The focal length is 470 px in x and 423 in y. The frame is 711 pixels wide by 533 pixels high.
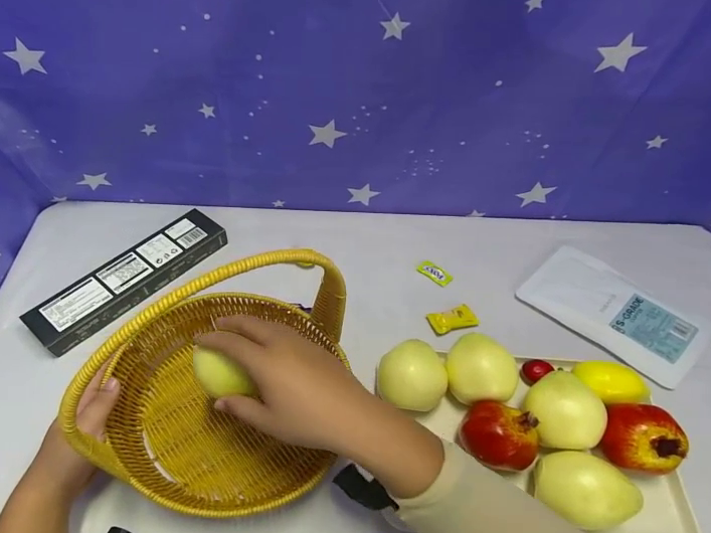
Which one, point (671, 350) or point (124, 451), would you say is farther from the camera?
point (671, 350)

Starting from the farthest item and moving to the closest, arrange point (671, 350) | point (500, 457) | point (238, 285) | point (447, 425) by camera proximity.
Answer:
point (238, 285), point (671, 350), point (447, 425), point (500, 457)

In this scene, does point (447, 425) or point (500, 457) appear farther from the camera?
point (447, 425)

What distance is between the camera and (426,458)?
32.8cm

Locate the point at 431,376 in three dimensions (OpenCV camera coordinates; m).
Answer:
(0.079, 0.130, 0.507)

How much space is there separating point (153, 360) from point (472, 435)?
35.4 cm

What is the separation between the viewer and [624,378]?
0.54 metres

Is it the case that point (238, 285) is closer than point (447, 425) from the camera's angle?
No

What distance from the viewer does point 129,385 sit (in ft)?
1.54

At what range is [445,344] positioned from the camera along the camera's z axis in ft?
1.95

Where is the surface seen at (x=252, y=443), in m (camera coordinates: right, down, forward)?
(-0.109, 0.210, 0.480)

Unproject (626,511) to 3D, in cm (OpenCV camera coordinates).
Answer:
(23.8, 24.3, 44.3)

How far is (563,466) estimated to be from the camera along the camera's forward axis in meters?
0.46

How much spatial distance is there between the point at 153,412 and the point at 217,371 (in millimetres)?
173

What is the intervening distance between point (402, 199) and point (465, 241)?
113mm

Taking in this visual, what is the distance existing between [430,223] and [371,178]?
0.14 m

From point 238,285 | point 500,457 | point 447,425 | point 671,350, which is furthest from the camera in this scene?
point 238,285

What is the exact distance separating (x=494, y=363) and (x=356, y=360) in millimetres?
155

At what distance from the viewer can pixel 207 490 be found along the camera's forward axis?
445 mm

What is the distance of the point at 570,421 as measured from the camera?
48.8 cm

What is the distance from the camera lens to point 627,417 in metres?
0.51

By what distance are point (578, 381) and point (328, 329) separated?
263 millimetres

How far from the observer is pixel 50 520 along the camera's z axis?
35.7 centimetres
